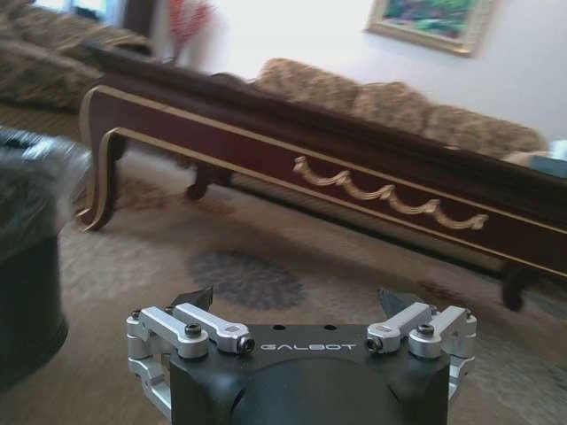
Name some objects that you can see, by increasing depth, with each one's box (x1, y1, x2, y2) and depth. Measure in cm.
dark wood coffee table: [79, 49, 567, 309]; 75.6 cm
brown floral sofa: [254, 58, 548, 158]; 245.5 cm
framed painting: [367, 0, 495, 56]; 253.3 cm
red decorative branch: [169, 0, 213, 64]; 280.6 cm

